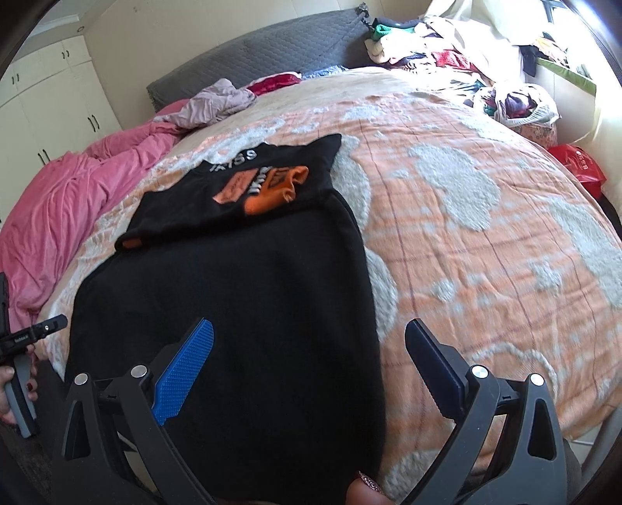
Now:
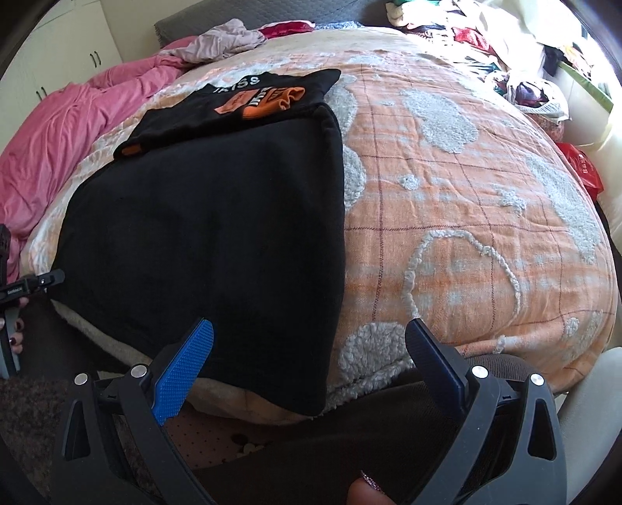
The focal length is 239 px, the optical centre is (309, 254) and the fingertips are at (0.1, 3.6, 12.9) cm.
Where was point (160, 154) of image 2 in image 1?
[162, 256]
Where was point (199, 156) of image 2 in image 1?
[204, 268]
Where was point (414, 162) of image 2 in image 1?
[446, 258]
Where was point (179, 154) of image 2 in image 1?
[182, 262]
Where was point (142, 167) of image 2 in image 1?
[145, 273]
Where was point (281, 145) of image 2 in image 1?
[295, 255]
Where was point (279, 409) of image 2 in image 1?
out of view
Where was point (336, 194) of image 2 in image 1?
[368, 324]
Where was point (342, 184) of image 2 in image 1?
[372, 307]
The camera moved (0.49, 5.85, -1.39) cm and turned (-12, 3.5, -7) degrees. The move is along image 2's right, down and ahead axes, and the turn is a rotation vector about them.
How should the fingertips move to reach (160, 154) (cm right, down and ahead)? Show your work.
Same point in image 1: (162, 256)
Lens distortion: too large to triangulate
Depth ≈ 23.4 cm
Right of the camera ≈ -18.4 cm
Down from the camera ≈ -12.4 cm
Offset = (right, down, depth) - fingertips = (-18.4, -12.4, 23.4) - (0.1, 3.6, 12.9) = (-18.5, -16.0, 10.5) cm
Is that point where the fingertips would close? no
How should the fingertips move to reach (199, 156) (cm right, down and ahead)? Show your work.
Same point in image 1: (204, 268)
Lens distortion: too large to triangulate
Depth ≈ 21.2 cm
Right of the camera ≈ -11.3 cm
Down from the camera ≈ -10.1 cm
Offset = (right, down, depth) - fingertips = (-11.3, -10.1, 21.2) - (0.1, 3.6, 12.9) = (-11.4, -13.7, 8.3) cm
Is that point where the fingertips would close? no
